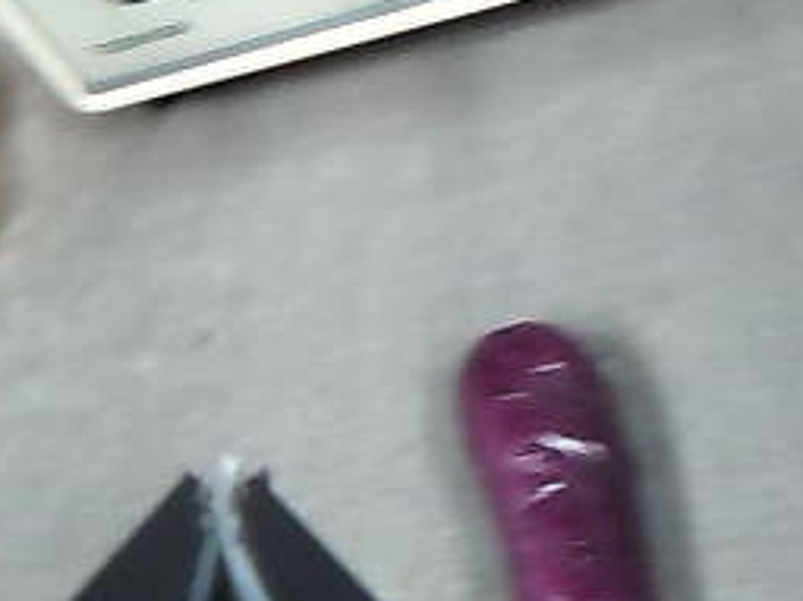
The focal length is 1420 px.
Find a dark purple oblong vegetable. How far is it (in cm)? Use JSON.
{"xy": [546, 442], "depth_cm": 35.8}
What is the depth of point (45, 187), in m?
0.574
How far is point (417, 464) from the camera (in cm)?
41.6
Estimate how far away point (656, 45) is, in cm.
46.9
